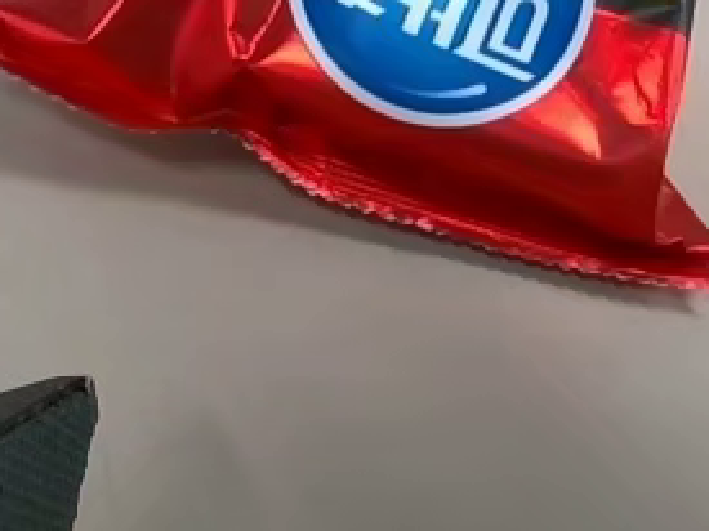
whats closer to the camera point (140, 444) or point (11, 243)
A. point (140, 444) B. point (11, 243)
A. point (140, 444)
Find the distance between point (367, 341) and the camera.
A. 44.6 cm B. 15.1 cm C. 8.8 cm D. 26.0 cm
B. 15.1 cm
Please report the distance between the lens and point (323, 47).
A. 93.6 cm B. 16.9 cm C. 29.9 cm D. 52.9 cm
B. 16.9 cm
Guess how far point (439, 382) is from the lens.
A. 8.2 cm B. 49.0 cm C. 27.0 cm D. 14.8 cm
D. 14.8 cm
What depth would a depth sensor at the camera report for point (27, 220)?
A. 22.8 cm B. 15.5 cm
B. 15.5 cm
